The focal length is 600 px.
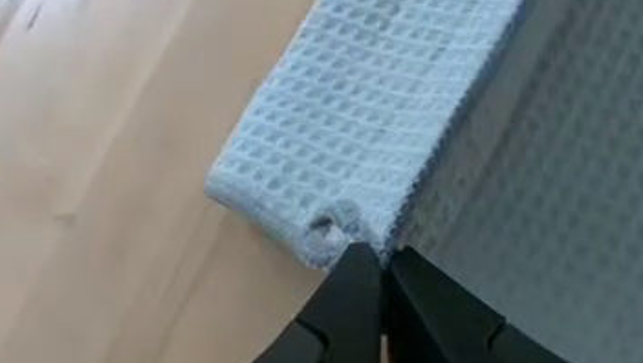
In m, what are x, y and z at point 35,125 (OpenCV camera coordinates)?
(-0.136, -0.027, 0.282)

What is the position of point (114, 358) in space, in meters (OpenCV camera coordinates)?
(-0.085, 0.072, 0.243)

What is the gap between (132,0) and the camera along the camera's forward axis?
28.7 cm

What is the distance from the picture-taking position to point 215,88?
0.262 meters

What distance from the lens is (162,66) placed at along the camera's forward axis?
273mm

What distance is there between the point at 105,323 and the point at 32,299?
1.54 inches

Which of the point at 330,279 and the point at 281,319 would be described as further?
the point at 281,319

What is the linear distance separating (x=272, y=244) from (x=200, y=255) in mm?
31

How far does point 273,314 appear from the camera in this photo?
231mm

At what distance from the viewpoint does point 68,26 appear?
29.3cm

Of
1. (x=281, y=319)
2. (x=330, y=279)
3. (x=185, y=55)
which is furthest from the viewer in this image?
(x=185, y=55)

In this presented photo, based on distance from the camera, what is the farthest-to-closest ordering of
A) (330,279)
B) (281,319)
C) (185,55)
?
(185,55), (281,319), (330,279)

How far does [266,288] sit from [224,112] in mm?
78

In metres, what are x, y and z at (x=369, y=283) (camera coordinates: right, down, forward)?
(0.007, 0.015, 0.087)

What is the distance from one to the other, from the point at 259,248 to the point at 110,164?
82 mm

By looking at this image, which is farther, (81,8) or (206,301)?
(81,8)

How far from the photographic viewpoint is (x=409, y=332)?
80mm

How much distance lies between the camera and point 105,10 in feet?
0.950

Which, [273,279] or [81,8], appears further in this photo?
[81,8]

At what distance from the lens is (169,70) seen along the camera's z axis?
0.889ft

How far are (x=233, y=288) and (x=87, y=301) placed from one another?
0.219 feet

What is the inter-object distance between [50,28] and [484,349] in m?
0.291

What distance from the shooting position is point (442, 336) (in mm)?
71
